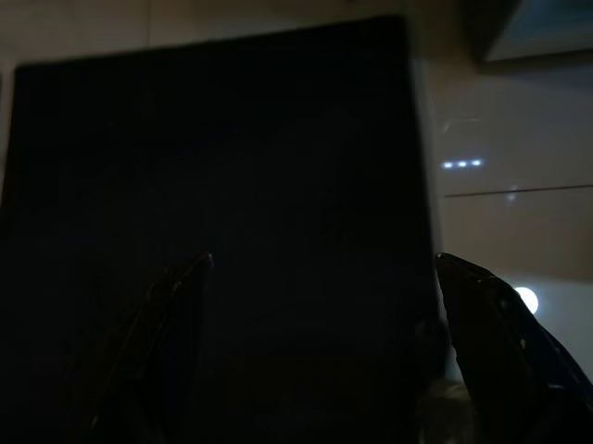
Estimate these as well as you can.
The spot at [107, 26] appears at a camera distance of 86.2 centimetres.
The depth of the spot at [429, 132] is 71.0 centimetres.
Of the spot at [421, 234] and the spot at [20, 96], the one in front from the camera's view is the spot at [421, 234].
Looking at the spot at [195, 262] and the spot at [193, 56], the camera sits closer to the spot at [195, 262].
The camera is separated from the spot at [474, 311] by 8.6 centimetres.
